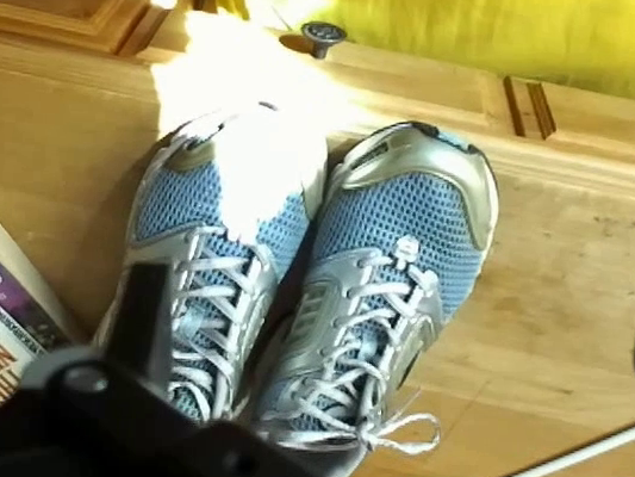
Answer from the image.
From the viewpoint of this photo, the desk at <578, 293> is 0.57 m away.
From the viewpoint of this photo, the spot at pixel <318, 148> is 0.49 m away.
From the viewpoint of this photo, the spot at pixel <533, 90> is 0.61 m away.
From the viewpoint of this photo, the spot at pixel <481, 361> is 0.61 m away.
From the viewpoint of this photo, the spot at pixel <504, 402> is 0.63 m away.
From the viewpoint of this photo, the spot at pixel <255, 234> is 0.49 m away.
